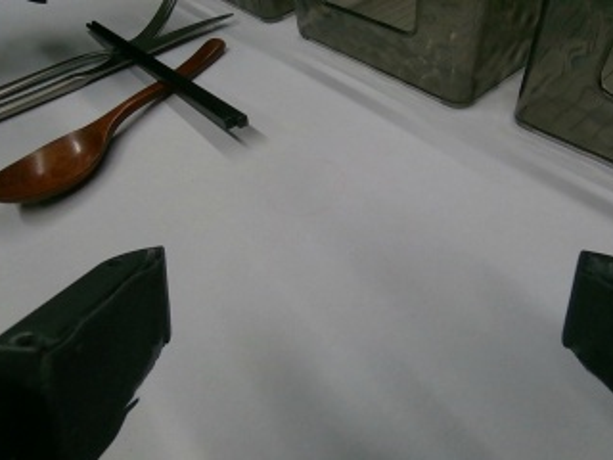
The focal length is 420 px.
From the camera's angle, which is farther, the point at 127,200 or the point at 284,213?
the point at 127,200

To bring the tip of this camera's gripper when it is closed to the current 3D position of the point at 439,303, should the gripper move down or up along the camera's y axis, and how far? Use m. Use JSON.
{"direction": "down", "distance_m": 0.021}

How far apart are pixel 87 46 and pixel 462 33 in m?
0.297

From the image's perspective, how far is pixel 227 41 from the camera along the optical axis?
0.317 meters

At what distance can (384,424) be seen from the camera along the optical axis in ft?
0.419

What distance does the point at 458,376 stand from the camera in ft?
0.437

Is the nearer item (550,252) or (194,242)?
(550,252)

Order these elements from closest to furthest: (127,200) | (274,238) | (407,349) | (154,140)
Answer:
(407,349)
(274,238)
(127,200)
(154,140)

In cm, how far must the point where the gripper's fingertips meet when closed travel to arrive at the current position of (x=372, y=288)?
5.2

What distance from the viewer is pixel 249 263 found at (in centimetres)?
17.7

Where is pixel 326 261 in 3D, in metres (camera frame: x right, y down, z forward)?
(0.009, 0.013, 0.171)

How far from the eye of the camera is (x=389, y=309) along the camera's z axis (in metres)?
0.153

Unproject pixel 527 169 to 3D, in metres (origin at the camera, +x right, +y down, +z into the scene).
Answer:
(0.102, -0.028, 0.187)

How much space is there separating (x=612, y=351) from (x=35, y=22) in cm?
49.4

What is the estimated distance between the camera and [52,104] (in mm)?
290

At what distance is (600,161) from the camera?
18.4cm

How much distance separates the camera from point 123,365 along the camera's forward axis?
0.225 ft

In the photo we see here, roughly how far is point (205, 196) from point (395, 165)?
0.095 metres

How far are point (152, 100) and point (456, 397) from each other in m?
0.239

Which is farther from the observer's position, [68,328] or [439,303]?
[439,303]

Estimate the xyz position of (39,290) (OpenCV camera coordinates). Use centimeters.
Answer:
(-11.6, 2.6, 18.4)

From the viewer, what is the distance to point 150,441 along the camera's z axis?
0.135 m

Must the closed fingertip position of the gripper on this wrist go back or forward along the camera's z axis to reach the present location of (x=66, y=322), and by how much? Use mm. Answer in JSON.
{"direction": "back", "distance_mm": 54}

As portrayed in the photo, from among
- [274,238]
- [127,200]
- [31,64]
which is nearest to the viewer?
[274,238]

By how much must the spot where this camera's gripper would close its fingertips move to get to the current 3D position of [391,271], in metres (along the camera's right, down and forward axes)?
(0.020, 0.010, 0.051)

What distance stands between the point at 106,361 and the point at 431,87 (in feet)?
0.715

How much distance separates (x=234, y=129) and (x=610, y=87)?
185mm
